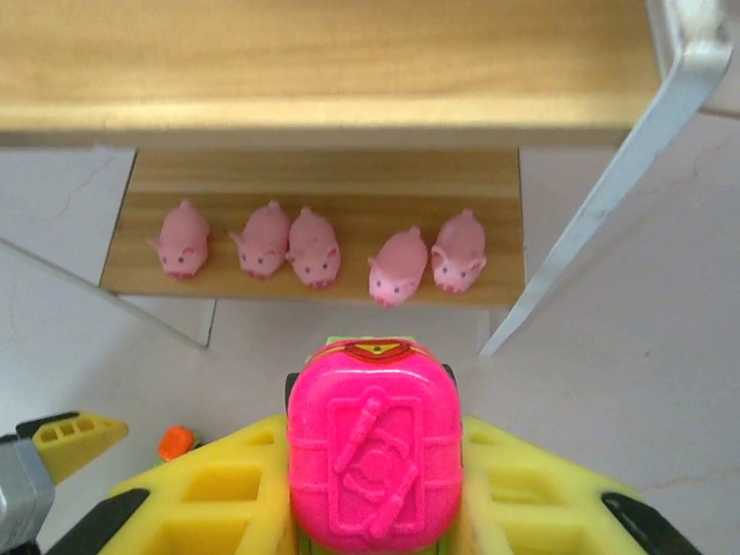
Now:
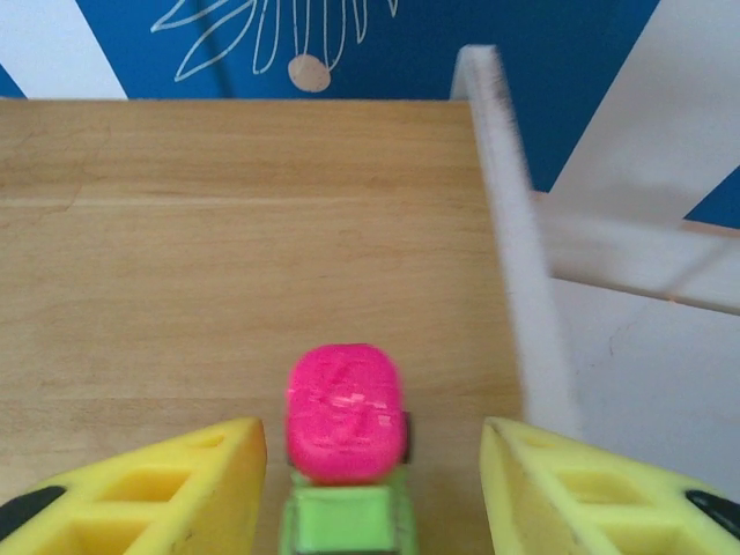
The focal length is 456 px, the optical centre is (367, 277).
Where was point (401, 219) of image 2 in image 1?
out of view
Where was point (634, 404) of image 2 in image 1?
[714, 218]
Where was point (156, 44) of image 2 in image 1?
out of view
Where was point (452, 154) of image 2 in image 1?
out of view
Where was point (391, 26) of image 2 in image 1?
out of view
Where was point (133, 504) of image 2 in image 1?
on the gripper
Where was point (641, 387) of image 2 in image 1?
[724, 204]
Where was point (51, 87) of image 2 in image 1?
out of view
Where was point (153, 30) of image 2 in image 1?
out of view
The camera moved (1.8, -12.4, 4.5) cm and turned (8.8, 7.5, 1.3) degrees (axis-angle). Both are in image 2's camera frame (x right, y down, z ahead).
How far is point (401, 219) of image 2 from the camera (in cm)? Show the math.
Match in image 1: out of view, so can't triangulate
Depth by eye ≈ 15.8 cm
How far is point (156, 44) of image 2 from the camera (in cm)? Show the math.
Match in image 1: out of view, so can't triangulate
Depth by eye ≈ 37.7 cm
